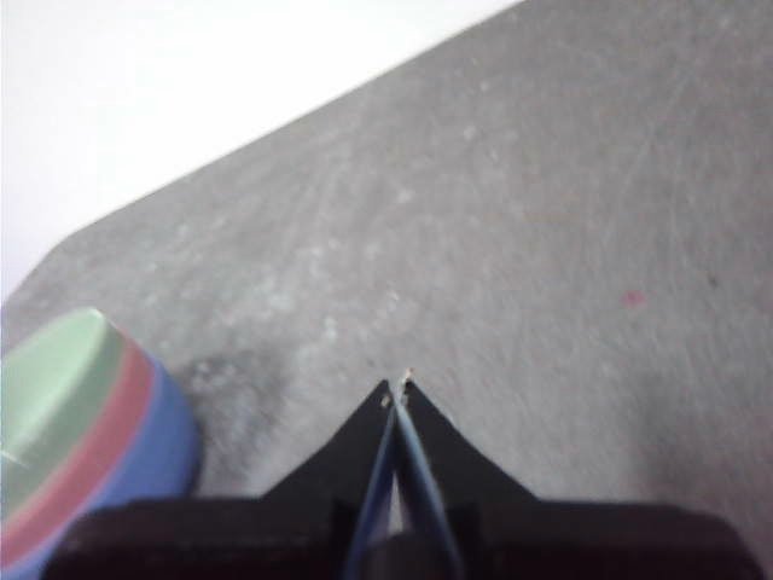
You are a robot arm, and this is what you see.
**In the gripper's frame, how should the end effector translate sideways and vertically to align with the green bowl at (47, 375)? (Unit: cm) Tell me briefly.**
You'd move 21.7 centimeters left and 10.2 centimeters down.

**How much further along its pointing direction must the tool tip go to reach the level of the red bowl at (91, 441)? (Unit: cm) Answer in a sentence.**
Depth-wise, along the approach, the red bowl at (91, 441) lies in front of the fingers by 11.5 centimeters.

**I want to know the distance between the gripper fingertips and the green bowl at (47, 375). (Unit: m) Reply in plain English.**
Straight-line range from the fingertips to the green bowl at (47, 375): 0.303 meters.

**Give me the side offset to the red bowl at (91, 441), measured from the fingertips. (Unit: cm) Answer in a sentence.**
With respect to the gripper tips, the lateral displacement of the red bowl at (91, 441) is 15.4 centimeters left.

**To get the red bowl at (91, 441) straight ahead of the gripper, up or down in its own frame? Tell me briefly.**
The gripper should go down.

